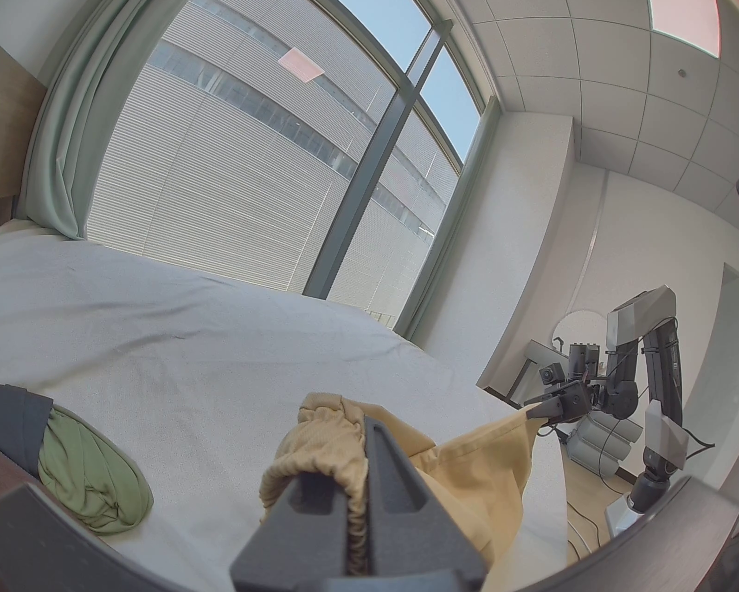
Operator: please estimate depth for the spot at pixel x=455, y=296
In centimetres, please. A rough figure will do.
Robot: 210 cm
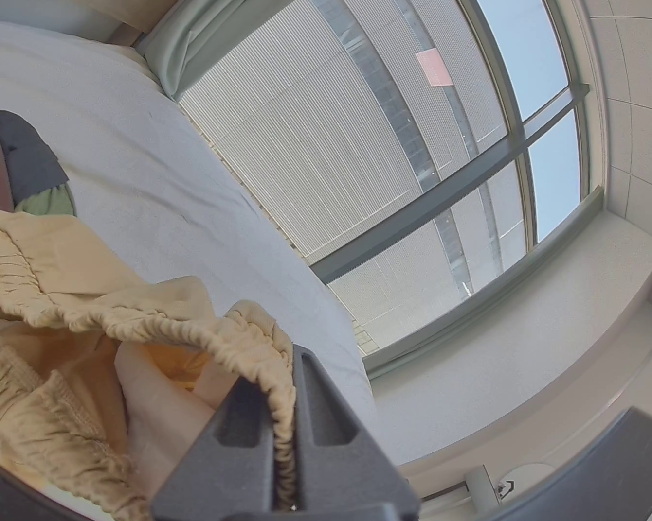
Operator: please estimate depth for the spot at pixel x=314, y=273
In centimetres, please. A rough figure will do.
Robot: 149 cm
